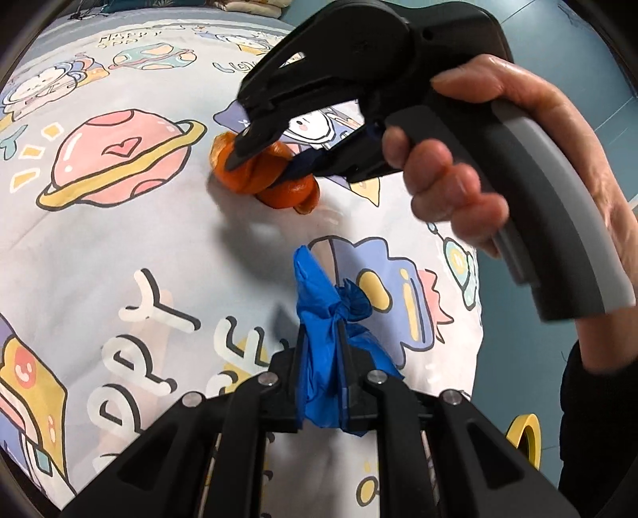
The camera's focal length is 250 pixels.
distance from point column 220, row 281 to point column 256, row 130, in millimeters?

100 millimetres.

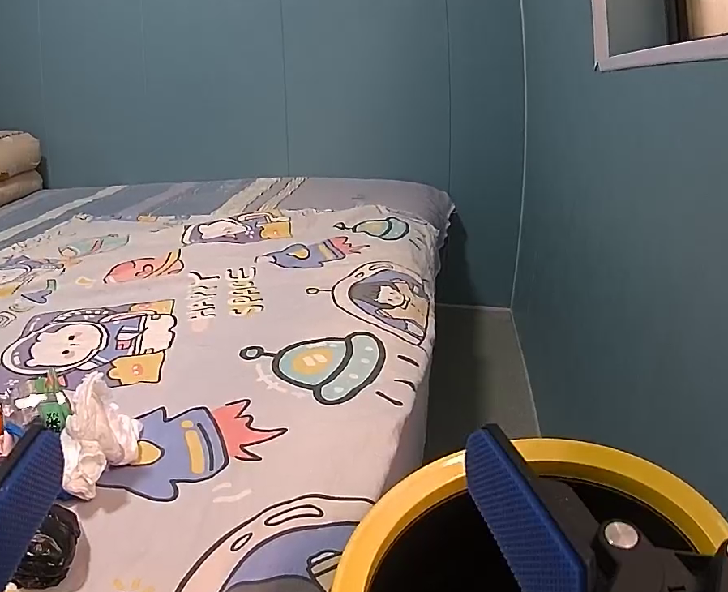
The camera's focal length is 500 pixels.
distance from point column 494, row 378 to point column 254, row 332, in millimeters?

969 millimetres.

